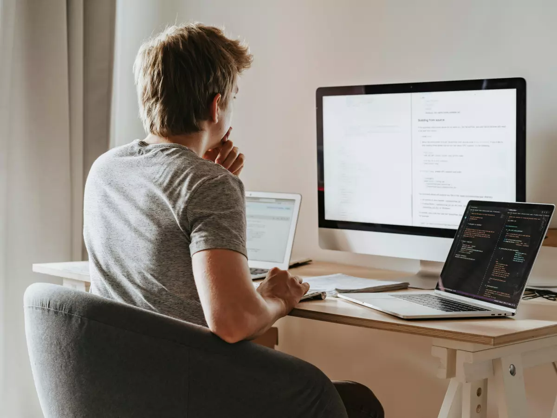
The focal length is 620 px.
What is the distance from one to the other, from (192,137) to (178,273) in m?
0.32

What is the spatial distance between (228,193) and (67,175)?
129 cm

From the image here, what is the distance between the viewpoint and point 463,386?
1.20 m

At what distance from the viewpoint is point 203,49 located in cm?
121

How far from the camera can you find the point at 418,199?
1570mm

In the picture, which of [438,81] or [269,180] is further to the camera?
[269,180]

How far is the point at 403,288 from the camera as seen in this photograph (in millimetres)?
1491

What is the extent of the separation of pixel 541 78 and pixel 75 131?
4.97 ft

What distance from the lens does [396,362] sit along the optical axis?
1.95 meters

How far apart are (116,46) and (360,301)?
1.48 m

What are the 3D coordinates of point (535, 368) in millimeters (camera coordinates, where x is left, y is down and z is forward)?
(-691, 429, 1654)

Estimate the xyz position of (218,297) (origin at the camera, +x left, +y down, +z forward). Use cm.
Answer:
(9, 13, 92)

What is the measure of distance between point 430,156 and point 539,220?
1.16 feet

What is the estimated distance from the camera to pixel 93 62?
2.22 m

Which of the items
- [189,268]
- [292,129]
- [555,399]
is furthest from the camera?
[292,129]

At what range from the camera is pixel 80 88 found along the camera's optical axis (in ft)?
7.12

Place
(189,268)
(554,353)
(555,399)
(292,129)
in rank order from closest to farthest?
(189,268) → (554,353) → (555,399) → (292,129)

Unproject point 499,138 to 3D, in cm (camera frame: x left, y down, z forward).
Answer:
(-52, -16, 143)

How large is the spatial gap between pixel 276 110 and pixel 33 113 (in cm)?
82

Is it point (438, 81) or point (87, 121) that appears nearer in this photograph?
point (438, 81)

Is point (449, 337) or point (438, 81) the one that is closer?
point (449, 337)

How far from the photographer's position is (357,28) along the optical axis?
6.41 feet

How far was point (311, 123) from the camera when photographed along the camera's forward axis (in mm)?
2070
